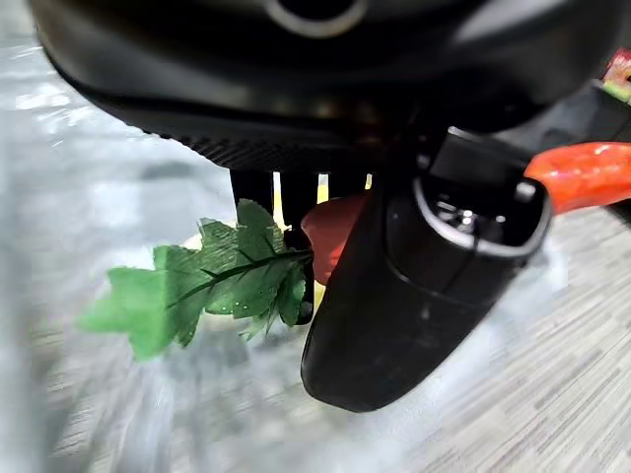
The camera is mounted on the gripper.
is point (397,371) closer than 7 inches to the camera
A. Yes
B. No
A
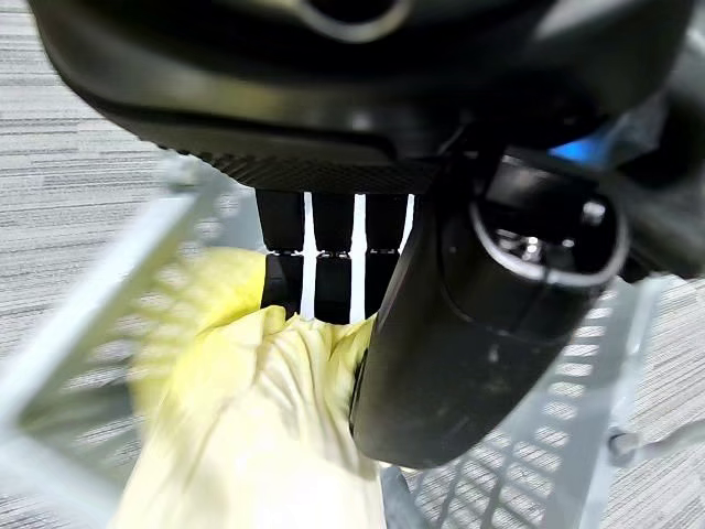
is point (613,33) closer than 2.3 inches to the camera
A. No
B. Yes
B
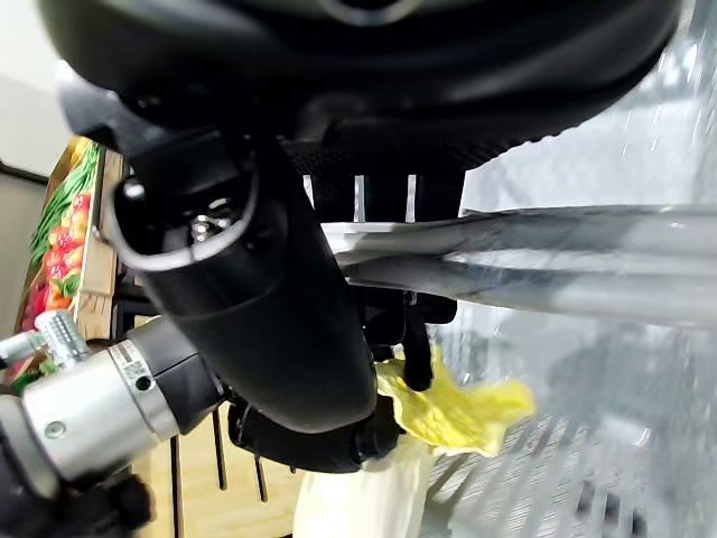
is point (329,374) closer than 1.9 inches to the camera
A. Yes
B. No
B
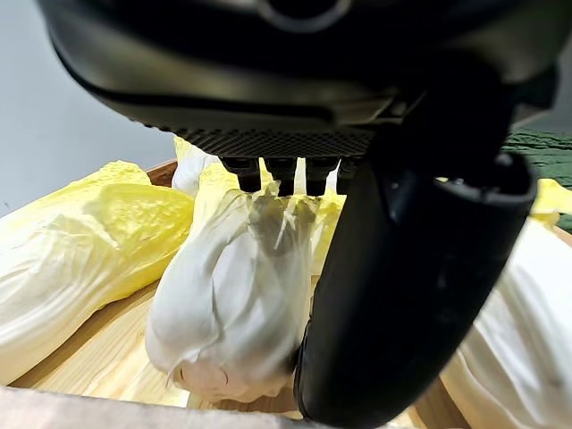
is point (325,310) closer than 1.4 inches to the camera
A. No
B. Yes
A
